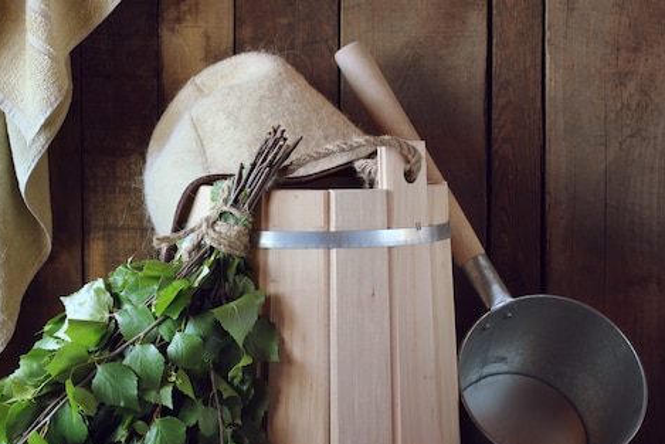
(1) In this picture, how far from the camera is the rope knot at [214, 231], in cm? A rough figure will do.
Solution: 124
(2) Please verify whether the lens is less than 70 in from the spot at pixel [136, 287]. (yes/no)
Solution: Yes.
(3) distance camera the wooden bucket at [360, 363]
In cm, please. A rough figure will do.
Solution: 126
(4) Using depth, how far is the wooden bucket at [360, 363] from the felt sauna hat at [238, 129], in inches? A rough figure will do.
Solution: 9
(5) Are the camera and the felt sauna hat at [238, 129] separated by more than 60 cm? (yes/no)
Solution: Yes.
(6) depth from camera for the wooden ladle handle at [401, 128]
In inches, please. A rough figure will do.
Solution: 55
